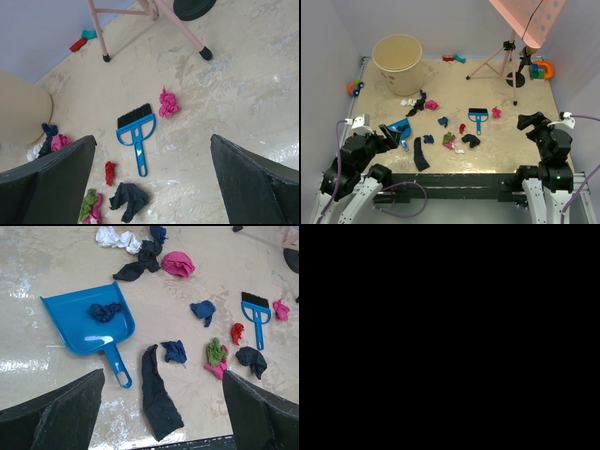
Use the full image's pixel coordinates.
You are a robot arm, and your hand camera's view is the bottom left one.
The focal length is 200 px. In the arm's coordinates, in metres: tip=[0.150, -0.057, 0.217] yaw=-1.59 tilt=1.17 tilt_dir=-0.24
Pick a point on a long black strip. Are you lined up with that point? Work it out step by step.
Long black strip: at (157, 396)
Spot straight below the gripper: (110, 385)
Gap right in the picture ≈ 0.078 m
Gap up in the picture ≈ -0.016 m
Picture right, in the arm's axes = (cos(yaw), sin(yaw)) = (cos(-1.59), sin(-1.59)) = (-0.019, -1.000)
Picture up, in the arm's axes = (-sin(yaw), cos(yaw)) = (1.000, -0.019)
Move = gap right × picture right + gap up × picture up = 0.078 × (-0.019, -1.000) + (-0.016) × (1.000, -0.019) = (-0.017, -0.078) m
Target = tip + move = (0.150, -0.057) + (-0.017, -0.078) = (0.133, -0.135) m
Distance to move = √((-0.017)² + (-0.078)²) = 0.080 m
Lined up (within 0.02 m)? 0.080 ≥ 0.02, so no
